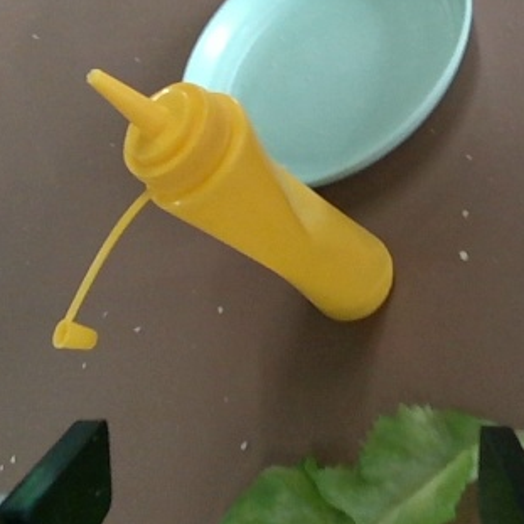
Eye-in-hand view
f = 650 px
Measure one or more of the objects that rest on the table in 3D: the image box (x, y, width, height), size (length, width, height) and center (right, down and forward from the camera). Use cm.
- yellow squeeze bottle: [54, 69, 339, 280], [12.8, 3.2, 16.4], [-2.4, 0.6, 28.0] cm

